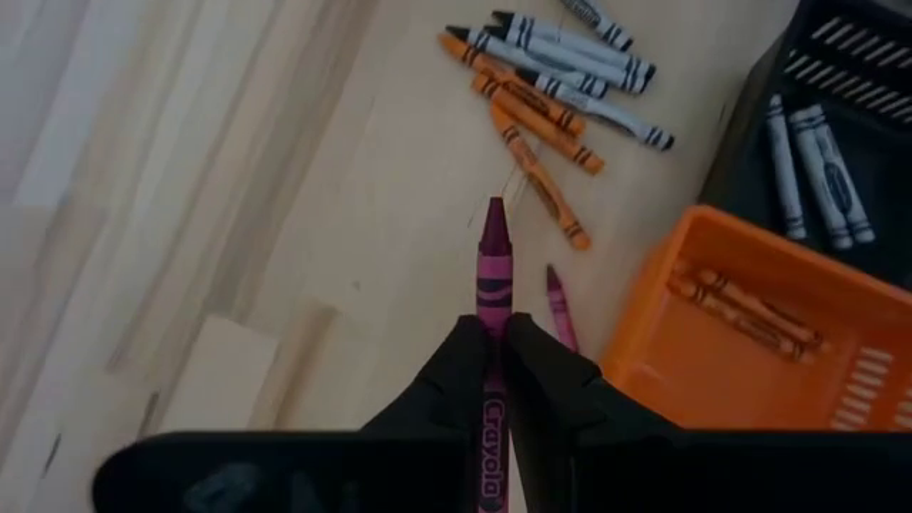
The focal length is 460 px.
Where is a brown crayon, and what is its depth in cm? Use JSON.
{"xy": [539, 178], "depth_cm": 24.4}
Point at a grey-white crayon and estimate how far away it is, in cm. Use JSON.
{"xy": [831, 194], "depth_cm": 24.4}
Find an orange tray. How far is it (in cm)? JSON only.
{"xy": [681, 362], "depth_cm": 25.0}
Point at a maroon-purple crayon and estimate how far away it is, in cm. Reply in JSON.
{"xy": [495, 248], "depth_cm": 10.1}
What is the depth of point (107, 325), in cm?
24.4
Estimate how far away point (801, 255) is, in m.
0.196
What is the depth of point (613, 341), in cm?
24.4
